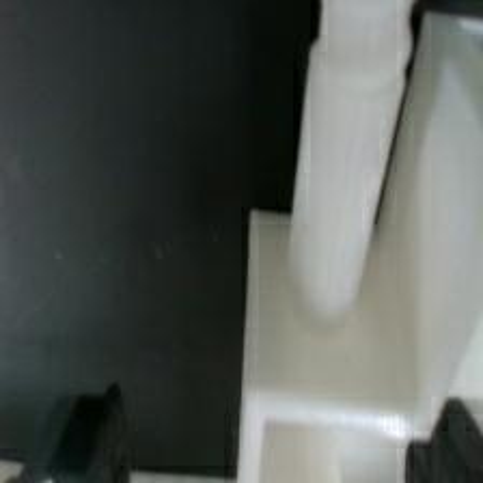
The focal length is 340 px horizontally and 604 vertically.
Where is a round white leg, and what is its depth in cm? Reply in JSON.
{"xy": [346, 173], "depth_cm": 5.7}
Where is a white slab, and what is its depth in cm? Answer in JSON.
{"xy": [371, 346], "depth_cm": 6.9}
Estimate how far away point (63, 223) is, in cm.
8.8
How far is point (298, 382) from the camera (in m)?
0.066
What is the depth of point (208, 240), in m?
0.088
